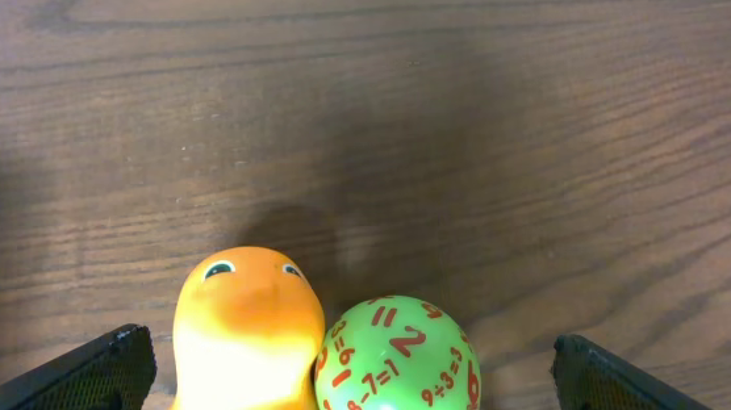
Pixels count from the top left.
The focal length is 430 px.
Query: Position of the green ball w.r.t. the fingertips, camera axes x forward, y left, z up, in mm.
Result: [49, -17, -26]
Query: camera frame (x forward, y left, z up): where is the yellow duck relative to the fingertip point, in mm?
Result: [58, 35, -4]
